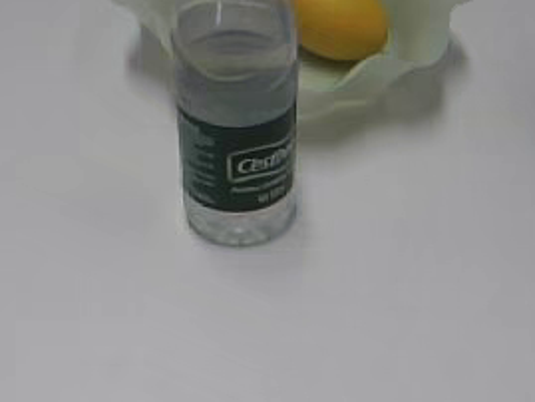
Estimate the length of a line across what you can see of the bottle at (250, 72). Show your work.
Actual span ~ 5.6 cm
Edge pixels: (174, 72), (297, 72)
Span in the image = 297 - 174 = 123 px
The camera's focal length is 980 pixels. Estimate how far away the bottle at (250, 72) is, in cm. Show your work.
Distance from the camera = focal length * actual span / span in the image = 980 * 5.6 / 123 = 44.6 cm
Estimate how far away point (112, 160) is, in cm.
55.0
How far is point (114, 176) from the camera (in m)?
0.541
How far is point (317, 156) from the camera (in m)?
0.556
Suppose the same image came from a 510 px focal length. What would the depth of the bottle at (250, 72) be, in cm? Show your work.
Distance from the camera = focal length * actual span / span in the image = 510 * 5.6 / 123 = 23.2 cm
